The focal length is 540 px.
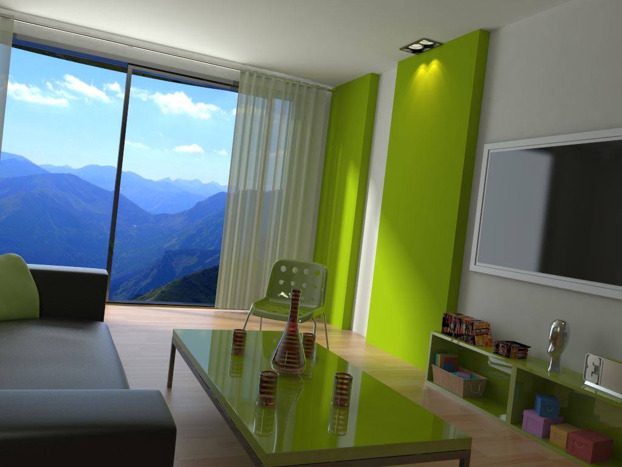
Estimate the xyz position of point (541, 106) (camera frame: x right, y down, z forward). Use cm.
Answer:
(151, -84, 354)

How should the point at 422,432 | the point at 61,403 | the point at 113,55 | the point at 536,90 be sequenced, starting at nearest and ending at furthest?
1. the point at 61,403
2. the point at 422,432
3. the point at 536,90
4. the point at 113,55

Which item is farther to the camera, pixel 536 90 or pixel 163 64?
pixel 163 64

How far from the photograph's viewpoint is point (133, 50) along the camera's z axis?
5383mm

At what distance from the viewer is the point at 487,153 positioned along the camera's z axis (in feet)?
12.8

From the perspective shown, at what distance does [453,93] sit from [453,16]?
59 cm

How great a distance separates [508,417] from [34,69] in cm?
1057

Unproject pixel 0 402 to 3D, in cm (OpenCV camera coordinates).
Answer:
(-63, 34, 110)

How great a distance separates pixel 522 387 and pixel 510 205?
3.95 ft

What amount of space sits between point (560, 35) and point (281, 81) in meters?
3.13

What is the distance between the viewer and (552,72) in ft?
11.4

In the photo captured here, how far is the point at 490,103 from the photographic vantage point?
13.1 feet

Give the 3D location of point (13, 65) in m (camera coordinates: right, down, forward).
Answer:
(-5.62, -3.17, 10.16)

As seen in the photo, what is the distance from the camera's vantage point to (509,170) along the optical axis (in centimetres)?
370

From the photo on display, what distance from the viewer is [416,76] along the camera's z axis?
4721mm

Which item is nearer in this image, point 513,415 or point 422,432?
point 422,432

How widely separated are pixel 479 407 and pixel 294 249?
10.2 feet

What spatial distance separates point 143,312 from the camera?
5.27m

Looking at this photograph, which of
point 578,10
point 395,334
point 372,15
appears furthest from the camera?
point 395,334

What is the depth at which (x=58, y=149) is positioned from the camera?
35.1 ft

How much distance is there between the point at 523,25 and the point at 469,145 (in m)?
0.88

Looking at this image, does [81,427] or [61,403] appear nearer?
[81,427]

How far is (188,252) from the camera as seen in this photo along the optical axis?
11.7 metres
